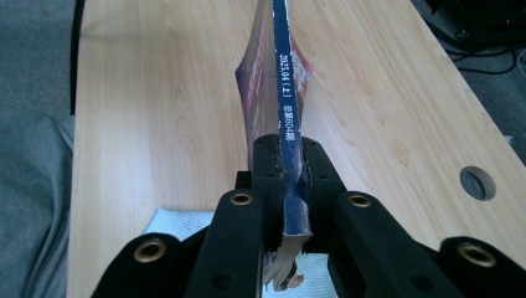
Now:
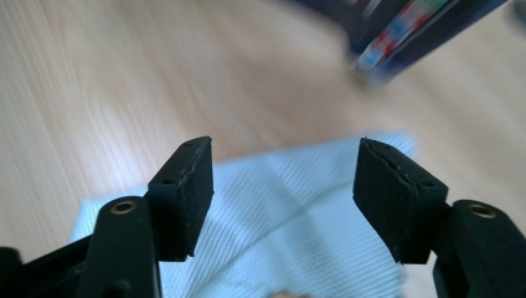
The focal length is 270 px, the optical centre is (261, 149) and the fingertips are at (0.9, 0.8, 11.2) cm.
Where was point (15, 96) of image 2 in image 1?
[139, 136]
